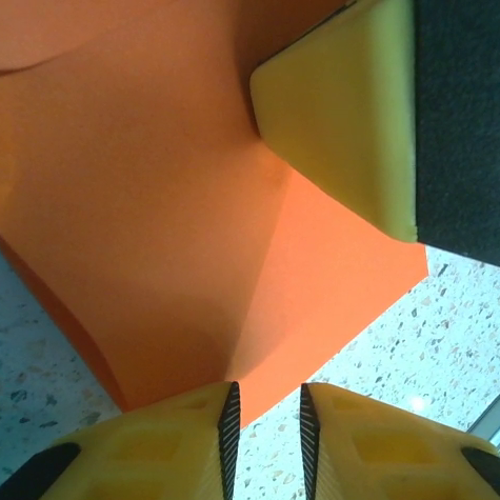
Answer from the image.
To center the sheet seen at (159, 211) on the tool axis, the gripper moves 0.022 meters to the left and 0.044 meters up.
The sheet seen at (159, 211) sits 0.049 meters from the gripper's fingertips.
